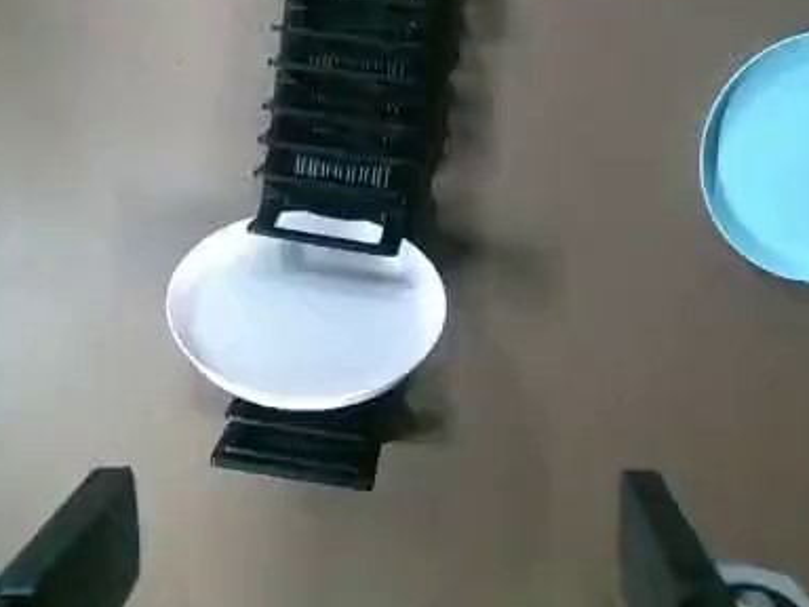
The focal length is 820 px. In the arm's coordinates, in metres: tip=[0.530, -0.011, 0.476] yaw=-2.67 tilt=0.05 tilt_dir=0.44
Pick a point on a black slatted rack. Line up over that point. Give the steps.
Black slatted rack: pixel (357, 108)
Where the gripper would land: (451, 191)
Gap right in the image: about -0.065 m
Gap up in the image: about 0.064 m
Image right, in the arm's axes = (cos(yaw), sin(yaw)) = (cos(-2.67), sin(-2.67)) = (-0.891, -0.454)
Image up, in the arm's axes = (-sin(yaw), cos(yaw)) = (0.454, -0.891)
Move = gap right * image right + gap up * image up = -0.065 * (-0.891, -0.454) + 0.064 * (0.454, -0.891) = (0.087, -0.028) m
New position = tip + move = (0.530, -0.011) + (0.087, -0.028) = (0.617, -0.039) m
Distance to move = sqrt(0.087^2 + (-0.028)^2) = 0.091 m
Lined up to begin with (within 0.02 m)? 0.091 >= 0.02, so no
